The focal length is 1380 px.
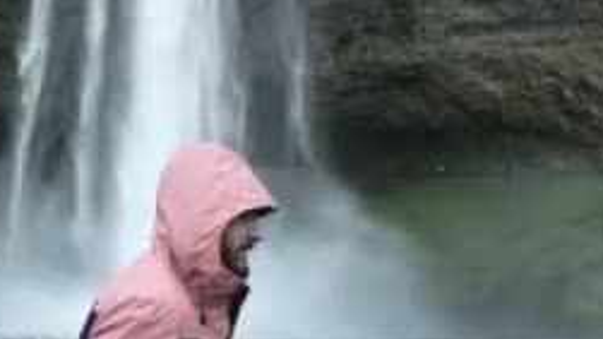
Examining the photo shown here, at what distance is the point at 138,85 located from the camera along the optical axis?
30.2m

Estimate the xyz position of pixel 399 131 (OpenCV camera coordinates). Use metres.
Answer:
(2.43, -0.97, 34.72)

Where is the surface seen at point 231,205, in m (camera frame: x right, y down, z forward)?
(-0.18, 0.09, 3.49)

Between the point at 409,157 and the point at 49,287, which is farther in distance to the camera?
the point at 409,157

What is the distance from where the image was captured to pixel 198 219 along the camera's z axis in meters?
3.50

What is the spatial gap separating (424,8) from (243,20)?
4.42 metres

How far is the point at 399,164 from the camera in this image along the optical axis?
35273mm

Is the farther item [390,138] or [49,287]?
[390,138]

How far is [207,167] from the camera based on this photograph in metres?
3.53

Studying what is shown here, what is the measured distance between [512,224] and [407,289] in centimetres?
325

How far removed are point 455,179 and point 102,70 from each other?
950cm

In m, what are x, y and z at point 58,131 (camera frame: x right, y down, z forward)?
(-5.73, -0.90, 32.23)

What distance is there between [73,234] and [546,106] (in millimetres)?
11718

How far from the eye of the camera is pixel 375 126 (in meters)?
34.6

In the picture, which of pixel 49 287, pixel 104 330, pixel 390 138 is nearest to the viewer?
pixel 104 330

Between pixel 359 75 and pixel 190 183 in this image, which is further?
pixel 359 75

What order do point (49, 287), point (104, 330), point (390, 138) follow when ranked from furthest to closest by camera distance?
point (390, 138)
point (49, 287)
point (104, 330)

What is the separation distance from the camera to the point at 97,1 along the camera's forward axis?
101 ft

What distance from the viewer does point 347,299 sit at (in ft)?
100

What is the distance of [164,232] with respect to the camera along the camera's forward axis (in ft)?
11.6

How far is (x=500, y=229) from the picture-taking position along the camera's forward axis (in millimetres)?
32277

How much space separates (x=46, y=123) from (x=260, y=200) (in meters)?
29.3

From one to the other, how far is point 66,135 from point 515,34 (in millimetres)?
11033
